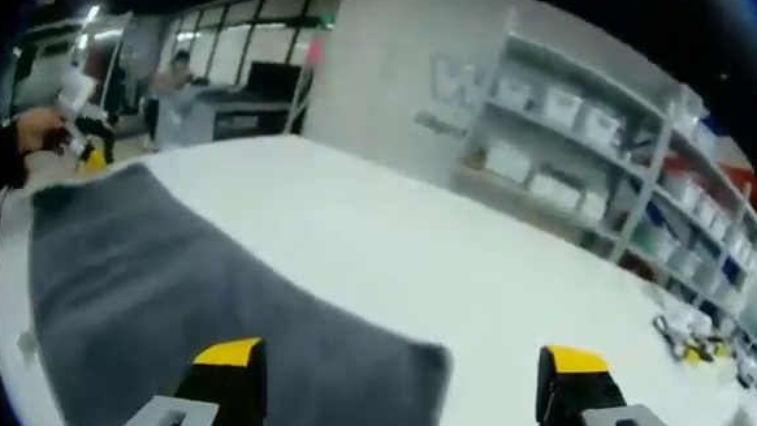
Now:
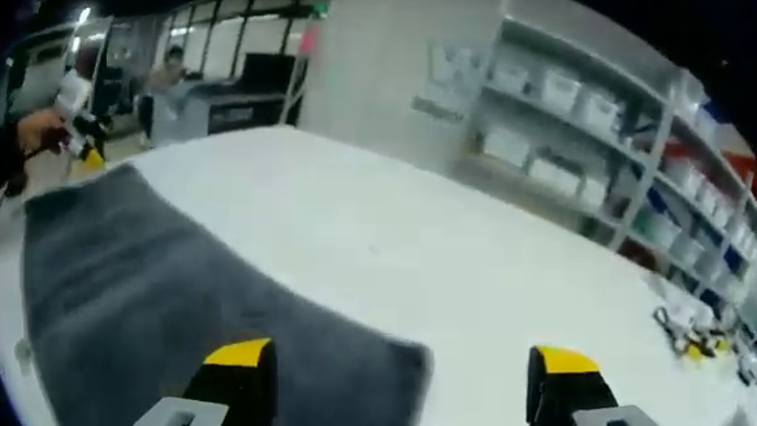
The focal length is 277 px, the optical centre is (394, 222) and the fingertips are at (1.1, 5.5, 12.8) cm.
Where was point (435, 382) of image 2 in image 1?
[455, 382]
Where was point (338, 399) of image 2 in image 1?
[362, 397]
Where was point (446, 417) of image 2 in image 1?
[464, 418]
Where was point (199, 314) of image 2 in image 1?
[216, 314]
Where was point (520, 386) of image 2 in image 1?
[532, 385]
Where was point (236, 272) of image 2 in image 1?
[254, 274]
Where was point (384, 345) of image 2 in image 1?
[404, 346]
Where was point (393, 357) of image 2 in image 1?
[414, 357]
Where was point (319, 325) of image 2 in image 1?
[339, 326]
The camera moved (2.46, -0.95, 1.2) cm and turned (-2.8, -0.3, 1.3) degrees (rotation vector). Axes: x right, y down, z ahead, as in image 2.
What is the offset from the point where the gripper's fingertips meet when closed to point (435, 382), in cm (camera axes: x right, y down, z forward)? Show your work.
Match in image 1: (455, 382)
Lens distortion: too large to triangulate
Estimated depth ≈ 24.9 cm
Right of the camera ≈ 4.3 cm
Down from the camera ≈ 16.5 cm
Offset = (right, down, depth) − fingertips = (4.3, 16.5, 24.9) − (1.1, 5.5, 12.8) = (3.2, 11.0, 12.1) cm
Between the fingers? no
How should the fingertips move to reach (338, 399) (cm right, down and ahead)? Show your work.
Match in image 1: (362, 397)
Lens distortion: too large to triangulate
Estimated depth ≈ 20.2 cm
Right of the camera ≈ -4.8 cm
Down from the camera ≈ 15.4 cm
Offset = (right, down, depth) − fingertips = (-4.8, 15.4, 20.2) − (1.1, 5.5, 12.8) = (-5.9, 9.9, 7.4) cm
Between the fingers? no
